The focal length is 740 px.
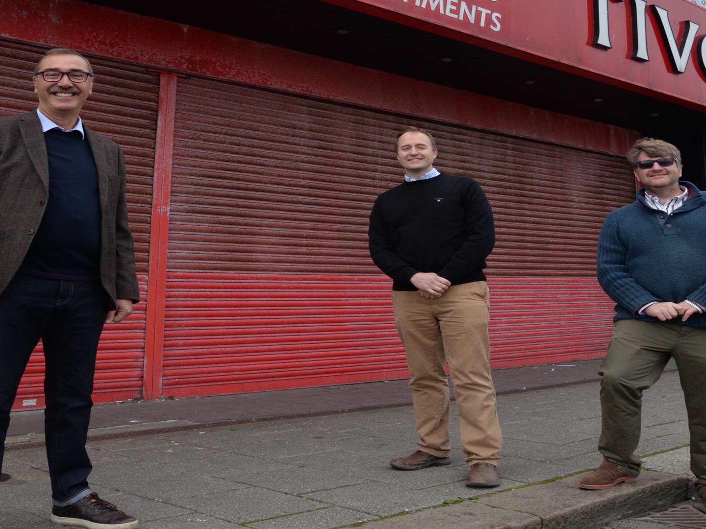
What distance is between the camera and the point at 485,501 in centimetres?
356

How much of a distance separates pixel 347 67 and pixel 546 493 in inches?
238

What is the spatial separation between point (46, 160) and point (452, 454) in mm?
3025

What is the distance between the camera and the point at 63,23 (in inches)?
259

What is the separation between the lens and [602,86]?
9.78m

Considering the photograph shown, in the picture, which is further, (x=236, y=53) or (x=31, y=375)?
(x=236, y=53)

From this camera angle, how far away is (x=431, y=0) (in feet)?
24.4

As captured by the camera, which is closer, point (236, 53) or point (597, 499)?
point (597, 499)

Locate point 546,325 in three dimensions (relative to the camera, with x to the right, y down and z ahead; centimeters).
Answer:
(277, 88, 1069)

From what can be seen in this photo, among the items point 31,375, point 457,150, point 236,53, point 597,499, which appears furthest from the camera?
point 457,150

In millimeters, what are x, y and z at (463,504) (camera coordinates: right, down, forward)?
(516, 1126, 3488)

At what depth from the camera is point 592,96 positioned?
10246 millimetres

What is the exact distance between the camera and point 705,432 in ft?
12.8

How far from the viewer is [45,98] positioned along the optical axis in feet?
10.3

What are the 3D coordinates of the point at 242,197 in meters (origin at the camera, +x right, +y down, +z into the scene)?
(-1.16, -0.70, 7.70)

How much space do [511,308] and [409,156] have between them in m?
6.34

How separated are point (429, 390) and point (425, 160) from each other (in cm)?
133

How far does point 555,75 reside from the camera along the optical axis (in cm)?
928

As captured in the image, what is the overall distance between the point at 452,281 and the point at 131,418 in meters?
3.33

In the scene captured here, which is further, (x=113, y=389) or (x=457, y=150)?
(x=457, y=150)

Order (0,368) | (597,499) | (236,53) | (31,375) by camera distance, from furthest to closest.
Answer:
1. (236,53)
2. (31,375)
3. (597,499)
4. (0,368)

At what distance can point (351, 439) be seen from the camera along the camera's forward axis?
5.26 metres

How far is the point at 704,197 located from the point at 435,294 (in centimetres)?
151
